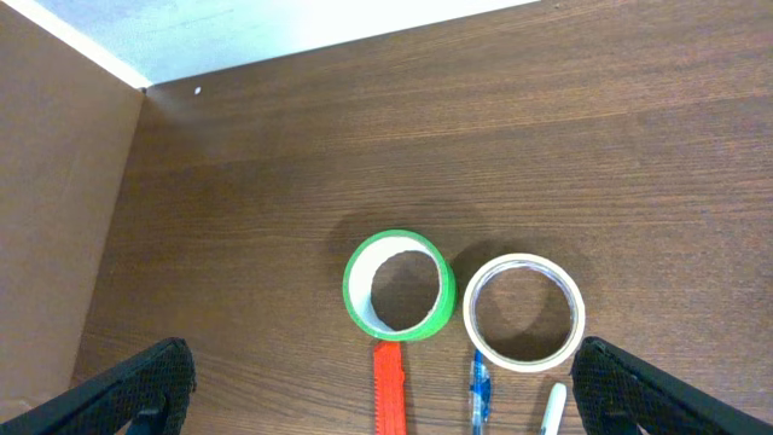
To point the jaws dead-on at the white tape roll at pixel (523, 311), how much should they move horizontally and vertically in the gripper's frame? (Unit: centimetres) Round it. The gripper should go 12 centimetres right and 14 centimetres down.
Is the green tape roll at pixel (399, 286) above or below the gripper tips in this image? The green tape roll at pixel (399, 286) appears above the gripper tips in the image.
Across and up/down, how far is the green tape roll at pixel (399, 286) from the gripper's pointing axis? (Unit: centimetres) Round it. The in-plane displacement from the gripper axis to the green tape roll at pixel (399, 286) amounts to 1 centimetre right and 15 centimetres down.
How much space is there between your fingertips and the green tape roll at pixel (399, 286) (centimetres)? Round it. Roughly 28 centimetres.
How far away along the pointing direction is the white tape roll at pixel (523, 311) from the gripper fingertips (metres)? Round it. 0.19 metres more.
